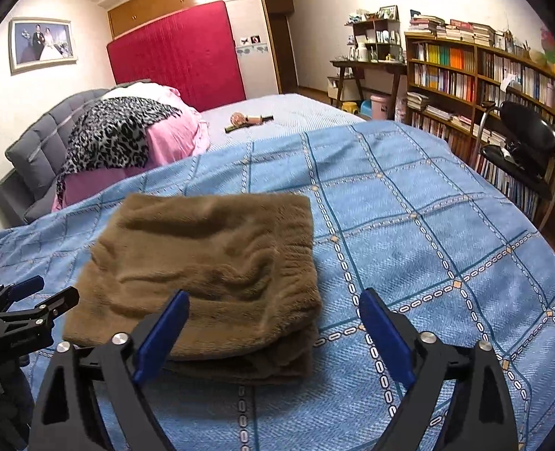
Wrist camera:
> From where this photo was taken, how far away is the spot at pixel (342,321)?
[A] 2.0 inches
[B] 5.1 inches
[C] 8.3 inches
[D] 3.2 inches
C
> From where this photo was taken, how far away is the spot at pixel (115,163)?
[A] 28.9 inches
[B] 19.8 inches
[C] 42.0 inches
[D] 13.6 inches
A
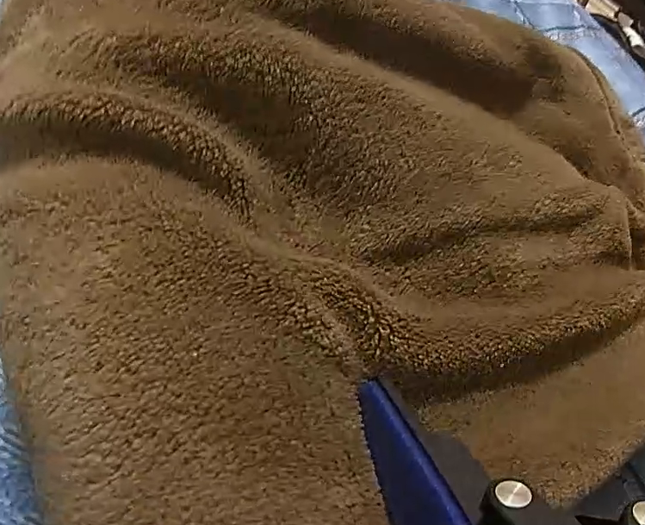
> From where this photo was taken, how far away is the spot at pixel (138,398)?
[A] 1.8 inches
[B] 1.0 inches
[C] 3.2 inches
C
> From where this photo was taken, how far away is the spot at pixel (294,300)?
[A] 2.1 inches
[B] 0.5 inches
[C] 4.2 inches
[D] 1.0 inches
C
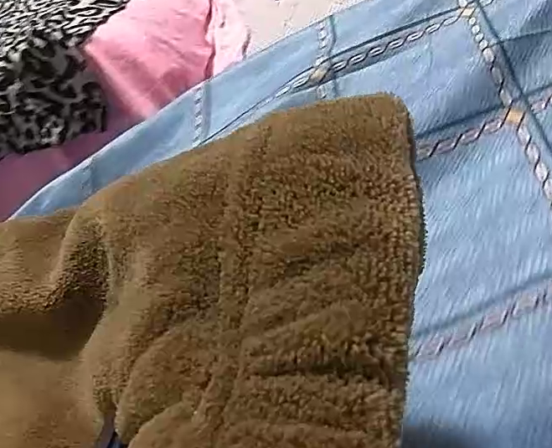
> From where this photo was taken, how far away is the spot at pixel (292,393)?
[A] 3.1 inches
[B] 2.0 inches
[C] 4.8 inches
A
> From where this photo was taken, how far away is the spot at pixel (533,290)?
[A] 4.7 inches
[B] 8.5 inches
B
